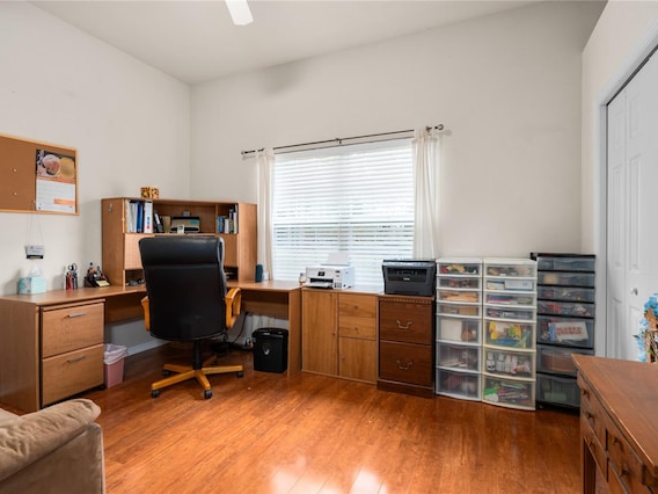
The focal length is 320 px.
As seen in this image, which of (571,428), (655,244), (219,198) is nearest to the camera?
(655,244)

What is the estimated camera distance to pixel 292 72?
11.6ft

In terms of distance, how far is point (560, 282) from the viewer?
221cm

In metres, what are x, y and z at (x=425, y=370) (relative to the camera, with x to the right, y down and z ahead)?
(0.75, 0.95, 2.46)

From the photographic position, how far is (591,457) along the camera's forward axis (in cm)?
115

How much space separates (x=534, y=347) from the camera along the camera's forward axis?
222 cm

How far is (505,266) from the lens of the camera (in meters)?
2.32

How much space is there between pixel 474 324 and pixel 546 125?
168 centimetres

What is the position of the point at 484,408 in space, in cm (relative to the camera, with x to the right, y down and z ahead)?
(113, 117, 230)

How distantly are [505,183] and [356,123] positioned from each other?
4.93 ft

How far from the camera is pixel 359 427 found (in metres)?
2.08

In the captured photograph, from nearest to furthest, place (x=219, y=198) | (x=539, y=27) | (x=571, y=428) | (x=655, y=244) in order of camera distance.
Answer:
1. (x=655, y=244)
2. (x=571, y=428)
3. (x=539, y=27)
4. (x=219, y=198)

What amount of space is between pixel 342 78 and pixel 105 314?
10.6ft

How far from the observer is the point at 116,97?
3361 mm

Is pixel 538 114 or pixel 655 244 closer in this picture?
pixel 655 244

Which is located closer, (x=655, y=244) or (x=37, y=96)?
(x=655, y=244)

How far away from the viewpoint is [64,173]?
9.61ft

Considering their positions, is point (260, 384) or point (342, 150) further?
point (342, 150)

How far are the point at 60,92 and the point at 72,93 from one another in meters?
0.10

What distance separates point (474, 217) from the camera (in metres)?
2.76

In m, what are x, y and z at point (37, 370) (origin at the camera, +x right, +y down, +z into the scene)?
(-1.96, 0.83, 2.26)

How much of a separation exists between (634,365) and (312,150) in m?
3.03

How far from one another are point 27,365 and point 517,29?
14.7ft
